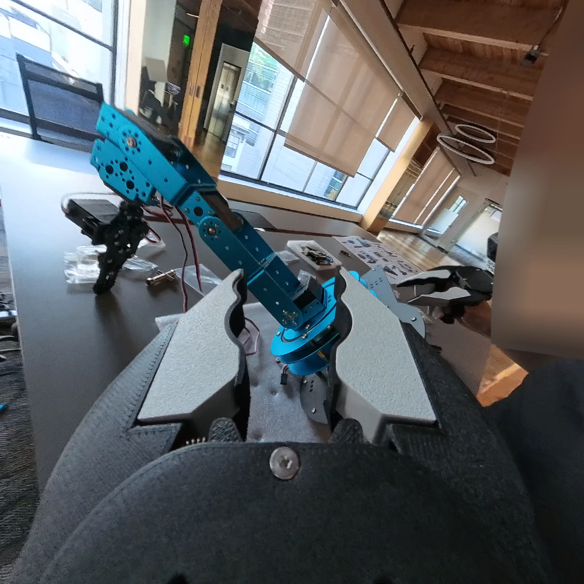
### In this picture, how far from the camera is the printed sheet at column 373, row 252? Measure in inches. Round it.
Roughly 36 in.

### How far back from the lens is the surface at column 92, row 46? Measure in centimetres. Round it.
228 cm or so.

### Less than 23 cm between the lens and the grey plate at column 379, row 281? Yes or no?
No.

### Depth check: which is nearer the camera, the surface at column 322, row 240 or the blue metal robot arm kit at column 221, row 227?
The blue metal robot arm kit at column 221, row 227, it seems.

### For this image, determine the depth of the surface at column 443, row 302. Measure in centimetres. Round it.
I'd estimate 42 cm.

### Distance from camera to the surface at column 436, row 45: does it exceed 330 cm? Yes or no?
Yes.

